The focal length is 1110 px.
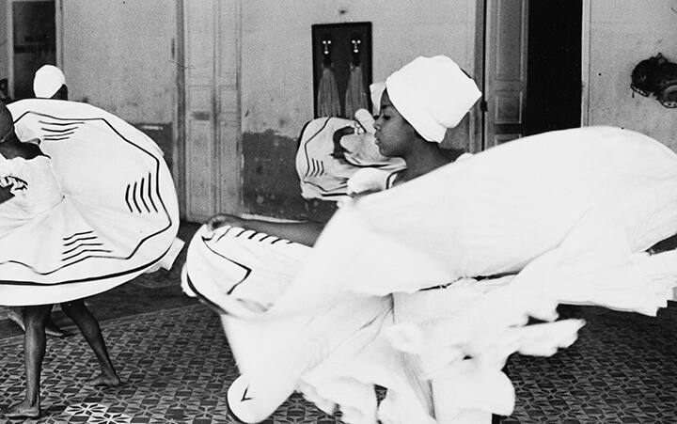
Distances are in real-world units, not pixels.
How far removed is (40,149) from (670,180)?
3009 mm

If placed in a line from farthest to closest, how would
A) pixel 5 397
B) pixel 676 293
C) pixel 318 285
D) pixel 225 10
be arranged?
pixel 225 10 → pixel 676 293 → pixel 5 397 → pixel 318 285

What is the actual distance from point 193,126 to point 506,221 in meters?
7.94

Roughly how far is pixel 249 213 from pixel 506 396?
24.2 feet

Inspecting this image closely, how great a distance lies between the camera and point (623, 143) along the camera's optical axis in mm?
3141

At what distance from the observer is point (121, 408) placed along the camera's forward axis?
500cm

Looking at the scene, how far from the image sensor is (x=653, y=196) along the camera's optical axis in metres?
3.22

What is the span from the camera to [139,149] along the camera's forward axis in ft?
17.7

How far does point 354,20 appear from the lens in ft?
30.2

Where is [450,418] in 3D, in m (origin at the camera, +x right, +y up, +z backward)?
(0.33, -0.61, -3.27)

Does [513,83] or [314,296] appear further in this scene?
[513,83]

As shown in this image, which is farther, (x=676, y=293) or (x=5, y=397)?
(x=676, y=293)

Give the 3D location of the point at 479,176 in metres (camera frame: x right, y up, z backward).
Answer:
(0.39, 0.10, -3.03)

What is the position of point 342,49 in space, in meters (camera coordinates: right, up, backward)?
(0.04, 1.36, -9.28)

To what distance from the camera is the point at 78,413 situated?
4.91m

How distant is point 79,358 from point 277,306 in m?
3.11

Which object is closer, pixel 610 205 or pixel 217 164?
pixel 610 205

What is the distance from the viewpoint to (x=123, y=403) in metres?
5.08

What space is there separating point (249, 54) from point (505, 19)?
2559mm

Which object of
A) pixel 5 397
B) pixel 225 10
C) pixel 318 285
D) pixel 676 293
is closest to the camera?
pixel 318 285

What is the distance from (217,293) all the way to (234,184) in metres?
7.32

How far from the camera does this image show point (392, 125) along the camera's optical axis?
3.45 metres

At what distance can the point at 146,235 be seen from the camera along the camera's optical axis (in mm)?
5031
